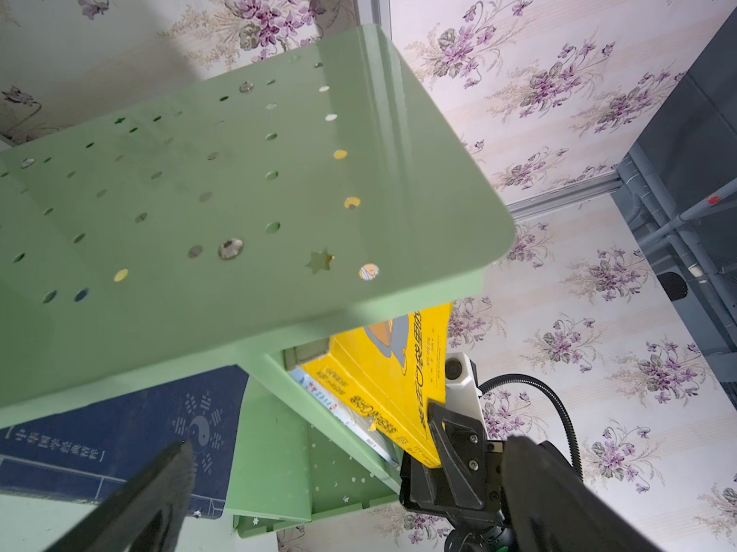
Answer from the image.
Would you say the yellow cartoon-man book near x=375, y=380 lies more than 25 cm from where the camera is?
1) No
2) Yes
1)
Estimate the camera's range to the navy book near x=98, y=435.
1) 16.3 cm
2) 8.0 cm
1)
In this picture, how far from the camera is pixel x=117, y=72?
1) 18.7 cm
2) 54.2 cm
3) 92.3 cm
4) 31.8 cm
4)
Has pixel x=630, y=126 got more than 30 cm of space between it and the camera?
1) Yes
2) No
1)
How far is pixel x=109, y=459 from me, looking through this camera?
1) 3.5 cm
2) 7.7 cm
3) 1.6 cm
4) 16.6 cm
4)
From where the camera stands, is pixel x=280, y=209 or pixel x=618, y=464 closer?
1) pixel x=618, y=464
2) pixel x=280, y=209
2)
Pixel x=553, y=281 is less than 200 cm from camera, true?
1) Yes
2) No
1)
